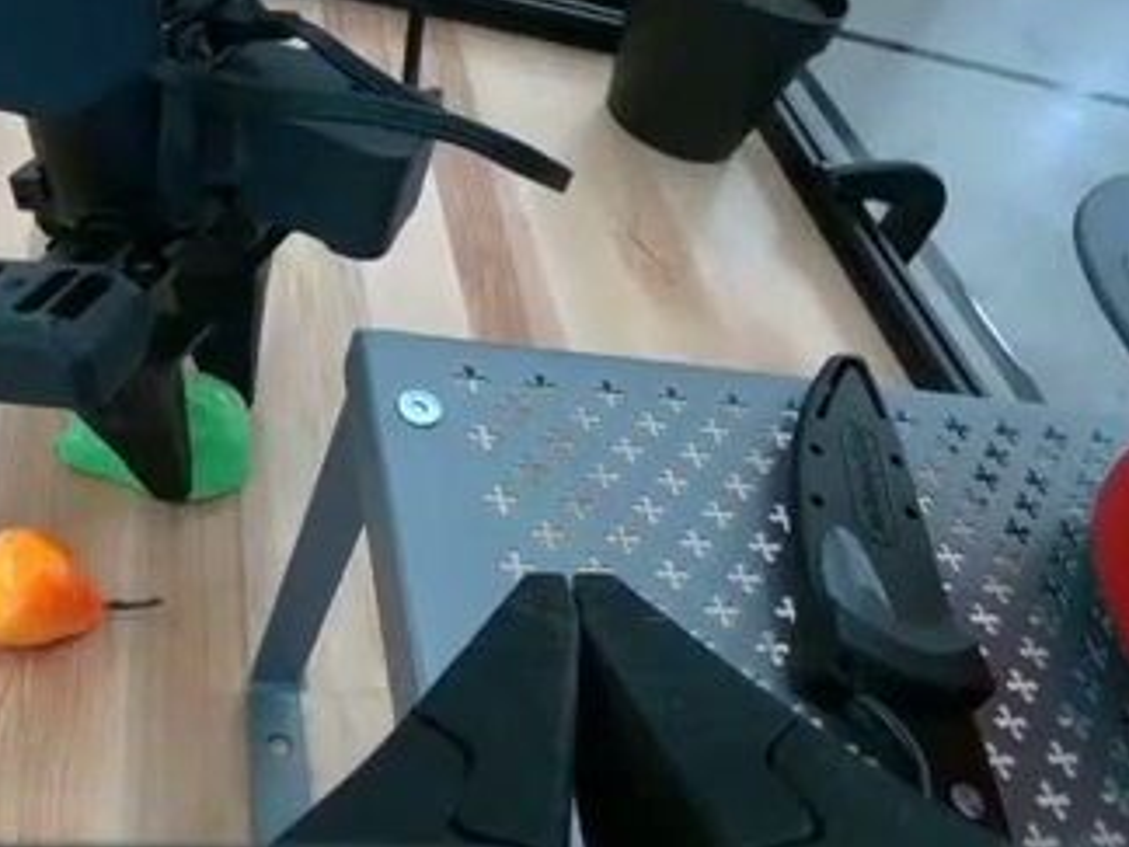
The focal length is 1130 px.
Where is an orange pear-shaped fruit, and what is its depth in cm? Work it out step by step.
Location: (33, 594)
Opposite edges: (20, 650), (80, 560)
Apparent span = sqrt((80 - 20)^2 + (650 - 560)^2) = 108 px
True span: about 2.8 cm
Distance from the camera = focal length * true span / apparent span = 1130 * 2.8 / 108 = 29.3 cm
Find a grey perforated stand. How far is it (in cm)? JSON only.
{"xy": [639, 493], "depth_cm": 23.0}
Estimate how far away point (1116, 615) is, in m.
0.231
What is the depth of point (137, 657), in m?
0.323
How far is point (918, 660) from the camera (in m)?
0.197
